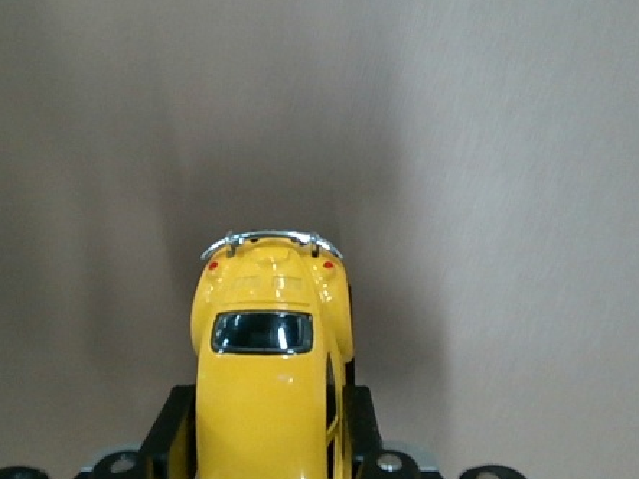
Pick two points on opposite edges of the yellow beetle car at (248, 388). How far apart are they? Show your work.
True size ≈ 4.0 cm
Opposite edges: (196, 388), (344, 388)
Size in pixels = 344 - 196 = 148 px
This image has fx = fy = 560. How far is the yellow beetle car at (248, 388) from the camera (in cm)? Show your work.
Depth = focal length * true size / size in pixels = 560 * 4.0 / 148 = 15.1 cm
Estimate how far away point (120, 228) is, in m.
0.186
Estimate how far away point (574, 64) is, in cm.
16.9
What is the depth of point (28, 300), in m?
0.192
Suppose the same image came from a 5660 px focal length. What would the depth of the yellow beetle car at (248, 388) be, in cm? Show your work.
Depth = focal length * true size / size in pixels = 5660 * 4.0 / 148 = 153.0 cm
